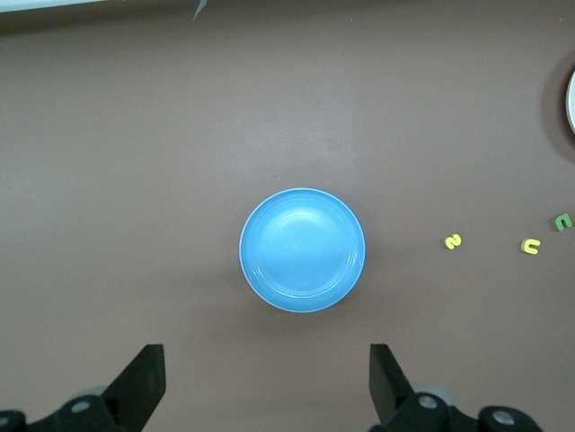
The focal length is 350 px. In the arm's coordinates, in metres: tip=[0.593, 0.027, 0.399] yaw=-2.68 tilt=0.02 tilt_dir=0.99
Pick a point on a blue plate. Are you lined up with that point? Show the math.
Blue plate: at (302, 242)
Spot straight below the gripper: (288, 234)
Offset right in the image ≈ 0.022 m
Offset up in the image ≈ -0.014 m
Image right, in the arm's axes = (cos(yaw), sin(yaw)) = (cos(-2.68), sin(-2.68)) = (-0.895, -0.445)
Image up, in the arm's axes = (-sin(yaw), cos(yaw)) = (0.445, -0.895)
Move = offset right × image right + offset up × image up = 0.022 × (-0.895, -0.445) + (-0.014) × (0.445, -0.895) = (-0.026, 0.003) m
Goal = tip + move = (0.593, 0.027) + (-0.026, 0.003) = (0.567, 0.030) m
Length of the move = √((-0.026)² + 0.003²) = 0.026 m
Lined up (within 0.02 m)? 0.026 ≥ 0.02, so no
